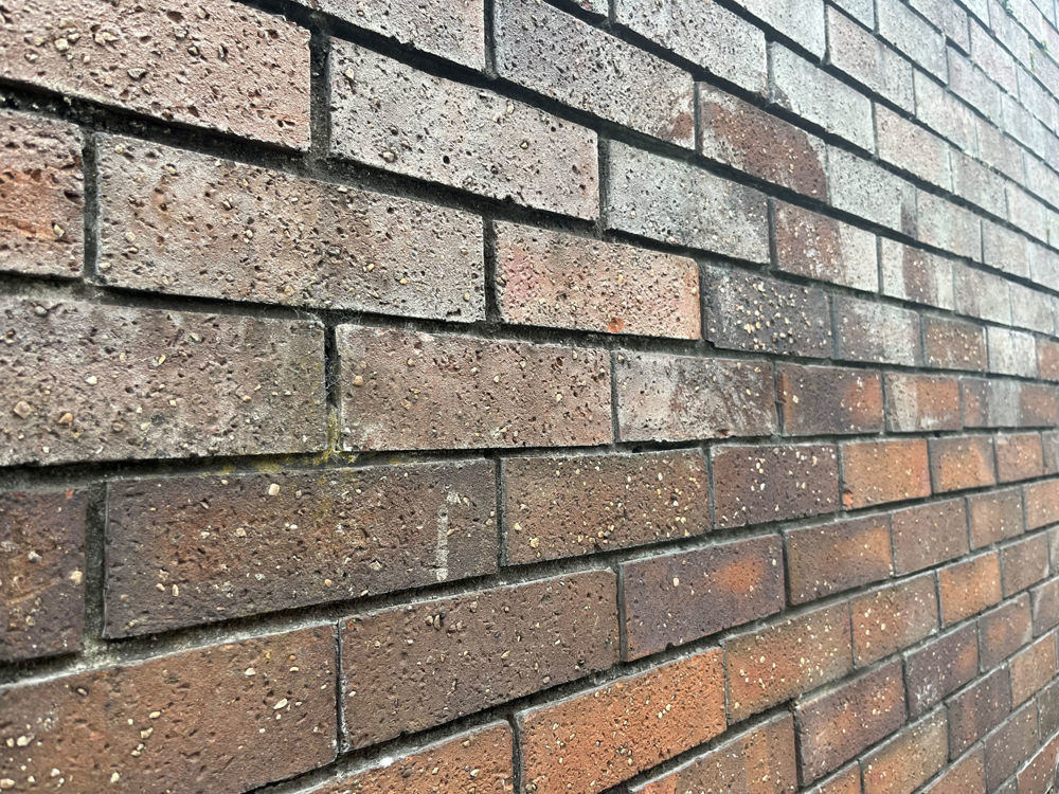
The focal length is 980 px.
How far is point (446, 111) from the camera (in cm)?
54.8
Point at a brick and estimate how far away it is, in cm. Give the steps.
Location: (289, 540)
Edge pixels: (108, 562), (492, 515)
Span in the image = √((492 − 108)² + (562 − 515)²) = 387 px
Physical span ≈ 18.6 cm
Depth = focal length × physical span ÷ span in the image = 980 × 18.6 ÷ 387 = 47.1 cm
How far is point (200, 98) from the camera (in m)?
0.462
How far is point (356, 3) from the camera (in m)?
0.513
